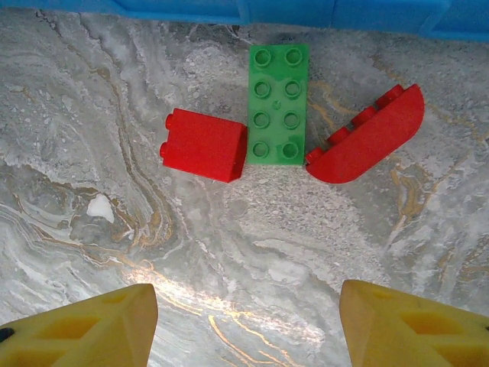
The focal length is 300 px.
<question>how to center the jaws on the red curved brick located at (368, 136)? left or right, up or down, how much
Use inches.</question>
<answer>right by 2.3; up by 1.3</answer>
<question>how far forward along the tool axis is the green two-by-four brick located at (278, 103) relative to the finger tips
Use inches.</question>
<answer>3.6</answer>
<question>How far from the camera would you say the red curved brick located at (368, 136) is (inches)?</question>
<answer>5.6</answer>
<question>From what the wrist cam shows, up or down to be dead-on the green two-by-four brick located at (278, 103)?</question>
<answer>up</answer>
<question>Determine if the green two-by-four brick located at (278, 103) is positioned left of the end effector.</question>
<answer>no</answer>
